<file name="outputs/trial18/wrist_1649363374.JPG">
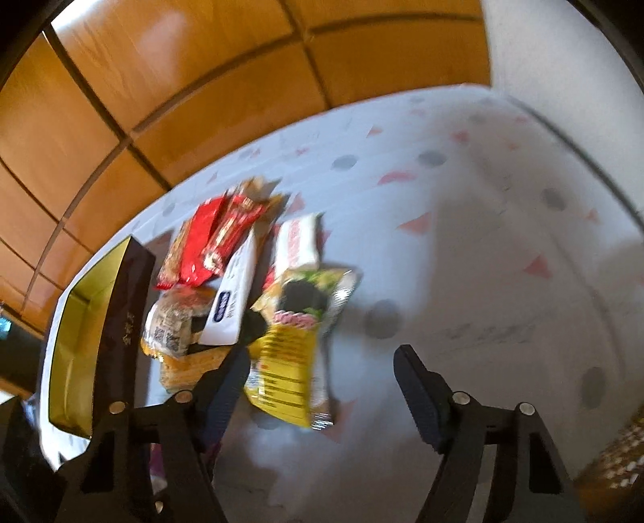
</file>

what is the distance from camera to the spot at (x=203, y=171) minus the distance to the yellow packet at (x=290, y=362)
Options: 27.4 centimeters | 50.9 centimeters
27.4 centimeters
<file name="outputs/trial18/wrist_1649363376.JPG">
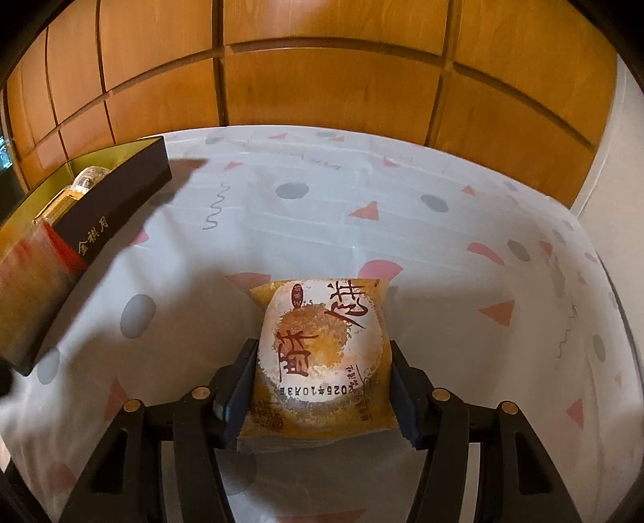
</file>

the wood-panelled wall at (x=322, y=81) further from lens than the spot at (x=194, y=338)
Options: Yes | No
Yes
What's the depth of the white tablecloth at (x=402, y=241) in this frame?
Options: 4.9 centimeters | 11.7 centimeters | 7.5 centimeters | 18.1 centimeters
18.1 centimeters
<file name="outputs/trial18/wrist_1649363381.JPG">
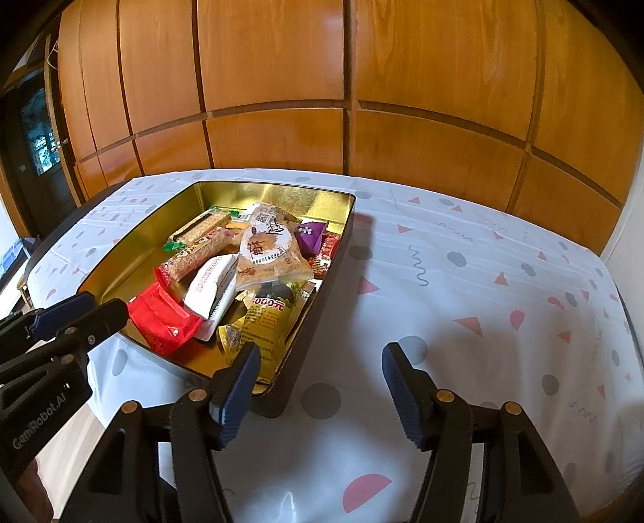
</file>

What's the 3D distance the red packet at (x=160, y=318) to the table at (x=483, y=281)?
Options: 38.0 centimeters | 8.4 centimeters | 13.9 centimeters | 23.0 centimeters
38.0 centimeters
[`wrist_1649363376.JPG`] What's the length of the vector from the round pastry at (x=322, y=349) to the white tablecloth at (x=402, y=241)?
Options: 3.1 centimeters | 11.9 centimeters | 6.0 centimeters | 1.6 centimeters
11.9 centimeters
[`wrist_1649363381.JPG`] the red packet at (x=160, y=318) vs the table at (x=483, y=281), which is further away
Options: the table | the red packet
the table
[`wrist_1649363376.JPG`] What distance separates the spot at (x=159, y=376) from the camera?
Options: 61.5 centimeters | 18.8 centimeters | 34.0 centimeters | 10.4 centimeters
10.4 centimeters
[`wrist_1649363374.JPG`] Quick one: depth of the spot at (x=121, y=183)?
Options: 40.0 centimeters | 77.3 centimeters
40.0 centimeters
